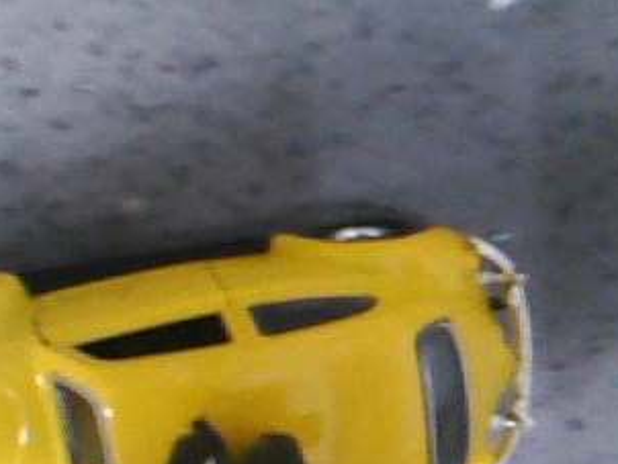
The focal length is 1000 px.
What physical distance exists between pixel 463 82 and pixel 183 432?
82 millimetres

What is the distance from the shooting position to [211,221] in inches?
6.33

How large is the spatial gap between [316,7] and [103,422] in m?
0.076

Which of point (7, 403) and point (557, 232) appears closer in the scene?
point (7, 403)

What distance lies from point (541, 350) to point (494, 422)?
41 millimetres

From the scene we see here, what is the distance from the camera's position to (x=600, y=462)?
0.190 m

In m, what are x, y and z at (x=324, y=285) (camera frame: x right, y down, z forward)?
(0.002, 0.007, 0.136)

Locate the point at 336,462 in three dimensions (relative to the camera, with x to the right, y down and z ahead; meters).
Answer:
(0.003, 0.029, 0.125)

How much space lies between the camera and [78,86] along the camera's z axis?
0.151m

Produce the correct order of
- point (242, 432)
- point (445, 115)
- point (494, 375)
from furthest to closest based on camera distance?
point (445, 115) → point (494, 375) → point (242, 432)

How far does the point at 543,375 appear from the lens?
184mm

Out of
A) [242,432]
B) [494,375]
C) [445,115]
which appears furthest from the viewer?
[445,115]

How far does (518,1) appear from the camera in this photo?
17.0 cm

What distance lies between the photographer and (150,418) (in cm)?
11.8

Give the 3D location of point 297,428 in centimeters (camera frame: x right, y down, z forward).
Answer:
(-0.1, 2.4, 12.3)

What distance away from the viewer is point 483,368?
0.143 metres

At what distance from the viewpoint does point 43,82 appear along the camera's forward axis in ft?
0.489

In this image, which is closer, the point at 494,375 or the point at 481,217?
the point at 494,375

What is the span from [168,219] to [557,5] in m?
0.074

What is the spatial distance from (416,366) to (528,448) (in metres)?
0.061

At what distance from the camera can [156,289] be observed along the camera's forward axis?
0.132 metres

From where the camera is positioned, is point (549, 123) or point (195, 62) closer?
point (195, 62)

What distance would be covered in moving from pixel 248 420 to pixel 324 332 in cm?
1.6
